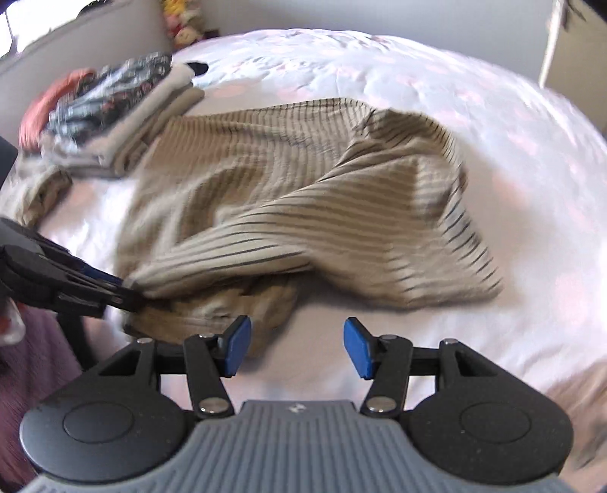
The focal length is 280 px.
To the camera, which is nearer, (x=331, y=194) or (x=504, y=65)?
(x=331, y=194)

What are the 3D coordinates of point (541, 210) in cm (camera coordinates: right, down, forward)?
(33.7, -6.3, 28.4)

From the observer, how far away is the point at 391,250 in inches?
9.91

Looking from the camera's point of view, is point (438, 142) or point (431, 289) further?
point (438, 142)

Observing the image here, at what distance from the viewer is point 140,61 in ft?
1.378

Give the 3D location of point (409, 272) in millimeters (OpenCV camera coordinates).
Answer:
(97, 15, 239)

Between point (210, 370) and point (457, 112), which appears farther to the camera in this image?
point (457, 112)

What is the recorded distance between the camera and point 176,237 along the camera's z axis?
0.288m

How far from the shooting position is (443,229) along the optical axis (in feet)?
0.860

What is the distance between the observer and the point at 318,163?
34.0 centimetres

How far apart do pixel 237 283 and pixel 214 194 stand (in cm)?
13.9

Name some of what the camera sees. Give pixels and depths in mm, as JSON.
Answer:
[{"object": "striped garment", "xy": [303, 197], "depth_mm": 254}]

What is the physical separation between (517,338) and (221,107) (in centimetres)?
56.9

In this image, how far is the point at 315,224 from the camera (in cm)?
24.6

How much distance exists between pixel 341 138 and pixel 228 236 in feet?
0.720

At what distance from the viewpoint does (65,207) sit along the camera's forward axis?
366 millimetres

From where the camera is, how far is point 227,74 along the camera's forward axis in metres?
0.580

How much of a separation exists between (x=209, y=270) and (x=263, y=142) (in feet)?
0.759
